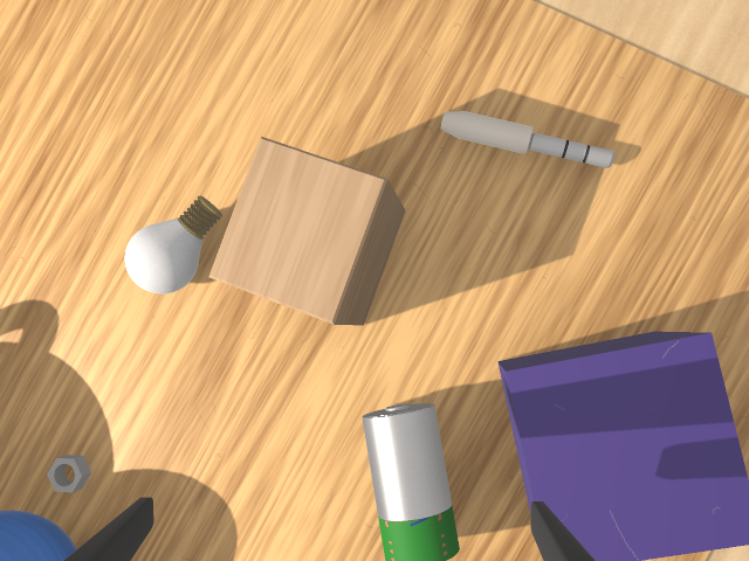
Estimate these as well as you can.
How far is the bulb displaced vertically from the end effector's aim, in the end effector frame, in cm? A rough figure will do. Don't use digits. up six centimetres
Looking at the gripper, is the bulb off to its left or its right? left
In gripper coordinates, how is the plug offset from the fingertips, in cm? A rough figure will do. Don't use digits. right six centimetres, then up ten centimetres, then forward nine centimetres
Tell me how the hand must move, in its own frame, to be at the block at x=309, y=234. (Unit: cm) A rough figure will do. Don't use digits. left one centimetre, then up seven centimetres, then forward four centimetres
